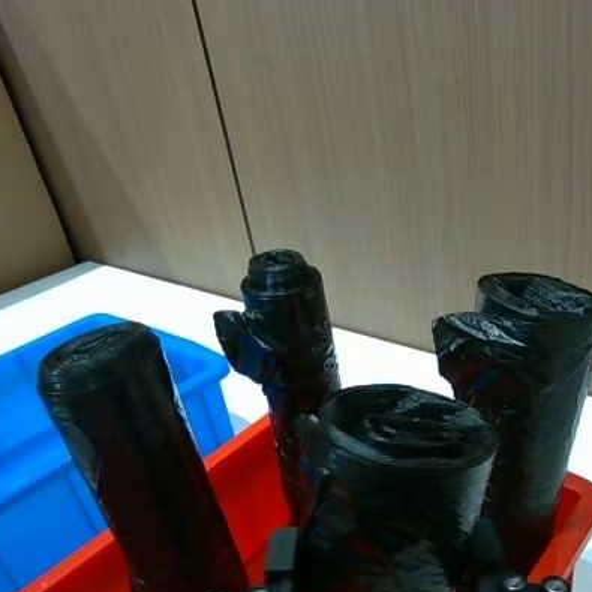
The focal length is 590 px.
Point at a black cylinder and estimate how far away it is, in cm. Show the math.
Position in the image: (107, 388)
Edges: (106, 517), (205, 473)
Size in the image = sqrt((205 - 106)^2 + (517 - 473)^2) = 108 px
Real size ≈ 4.0 cm
Distance from the camera = focal length * real size / size in the image = 590 * 4.0 / 108 = 21.9 cm
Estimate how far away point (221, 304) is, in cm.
65.4
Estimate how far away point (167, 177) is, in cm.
63.6
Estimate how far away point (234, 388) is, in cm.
49.4
